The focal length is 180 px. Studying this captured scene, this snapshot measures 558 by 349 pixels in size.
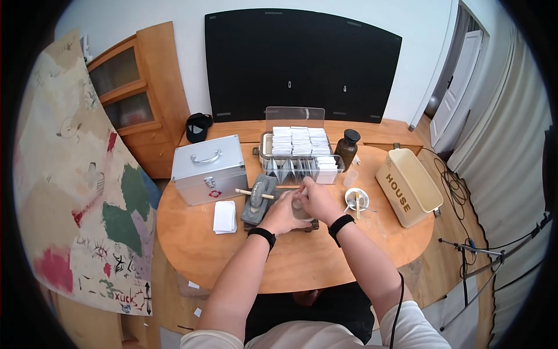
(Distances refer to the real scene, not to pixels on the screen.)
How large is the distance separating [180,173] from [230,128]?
0.81m

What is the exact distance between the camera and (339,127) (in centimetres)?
136.9

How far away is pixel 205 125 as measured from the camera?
1209mm

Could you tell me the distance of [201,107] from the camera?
1146 millimetres

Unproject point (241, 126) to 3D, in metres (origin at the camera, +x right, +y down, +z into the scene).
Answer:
(-0.314, -0.312, 1.197)

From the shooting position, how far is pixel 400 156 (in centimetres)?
60.9

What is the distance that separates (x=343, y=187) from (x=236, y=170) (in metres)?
0.41

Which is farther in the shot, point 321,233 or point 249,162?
point 249,162

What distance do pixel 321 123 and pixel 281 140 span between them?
0.21 metres

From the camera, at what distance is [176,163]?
49.6 cm

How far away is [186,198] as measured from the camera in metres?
0.54

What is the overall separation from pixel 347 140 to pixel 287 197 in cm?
31.8

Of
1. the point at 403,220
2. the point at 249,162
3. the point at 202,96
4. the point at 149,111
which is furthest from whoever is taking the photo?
the point at 202,96

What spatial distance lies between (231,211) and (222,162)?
15.3 cm

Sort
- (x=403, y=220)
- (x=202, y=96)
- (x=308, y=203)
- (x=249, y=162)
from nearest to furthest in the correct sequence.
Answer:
(x=308, y=203) → (x=403, y=220) → (x=249, y=162) → (x=202, y=96)

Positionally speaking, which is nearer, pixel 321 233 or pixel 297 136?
pixel 321 233

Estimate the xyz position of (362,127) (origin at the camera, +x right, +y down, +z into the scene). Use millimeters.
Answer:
(697, -400, 1489)

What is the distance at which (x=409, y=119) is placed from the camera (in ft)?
5.67

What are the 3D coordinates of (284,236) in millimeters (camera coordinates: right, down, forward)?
(-6, 208, 544)

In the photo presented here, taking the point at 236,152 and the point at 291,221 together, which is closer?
the point at 291,221

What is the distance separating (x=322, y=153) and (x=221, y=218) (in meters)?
0.42

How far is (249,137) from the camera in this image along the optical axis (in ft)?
3.78

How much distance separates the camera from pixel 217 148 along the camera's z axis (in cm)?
53.7
